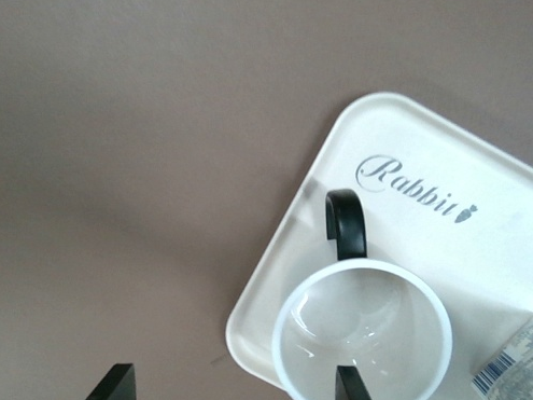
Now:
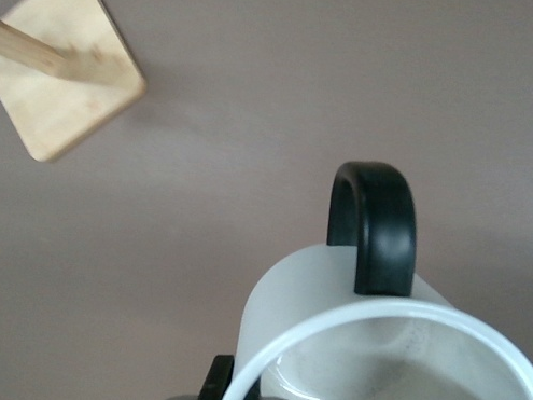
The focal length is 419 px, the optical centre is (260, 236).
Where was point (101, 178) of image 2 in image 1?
out of view
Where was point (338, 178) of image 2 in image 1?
moved
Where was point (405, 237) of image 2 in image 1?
moved
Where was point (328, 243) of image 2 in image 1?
moved
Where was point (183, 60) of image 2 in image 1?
out of view
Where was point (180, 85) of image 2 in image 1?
out of view
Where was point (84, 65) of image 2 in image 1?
out of view
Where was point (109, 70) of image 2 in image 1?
out of view
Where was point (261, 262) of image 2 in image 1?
out of view
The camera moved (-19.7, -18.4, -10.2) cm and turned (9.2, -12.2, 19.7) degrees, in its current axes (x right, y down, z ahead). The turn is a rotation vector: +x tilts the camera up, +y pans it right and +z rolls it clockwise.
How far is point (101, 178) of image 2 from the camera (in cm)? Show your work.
Match in image 1: out of view, so can't triangulate
Estimated depth ~ 46.8 cm
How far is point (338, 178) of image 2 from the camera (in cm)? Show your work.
Match in image 1: it moved, so can't triangulate
Estimated depth ~ 15.3 cm
